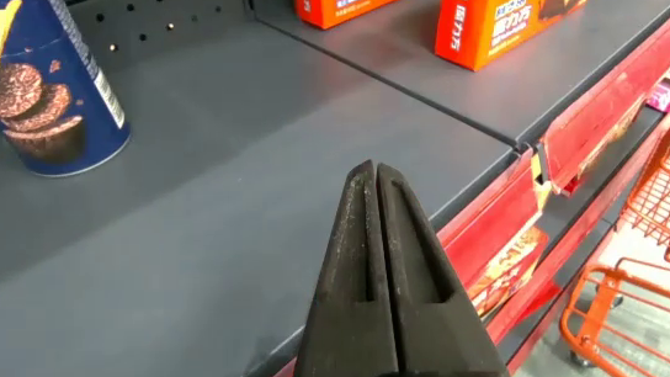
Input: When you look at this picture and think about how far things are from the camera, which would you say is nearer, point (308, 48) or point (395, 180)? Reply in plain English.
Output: The nearer one is point (395, 180).
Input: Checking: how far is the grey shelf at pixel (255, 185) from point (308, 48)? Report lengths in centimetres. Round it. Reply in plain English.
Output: Somewhere around 17 cm.
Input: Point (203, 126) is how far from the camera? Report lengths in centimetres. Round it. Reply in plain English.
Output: 28 cm from the camera.
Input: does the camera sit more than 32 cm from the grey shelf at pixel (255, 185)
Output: nope
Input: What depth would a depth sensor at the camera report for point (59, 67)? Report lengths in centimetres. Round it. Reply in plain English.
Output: Point (59, 67) sits about 22 cm away.
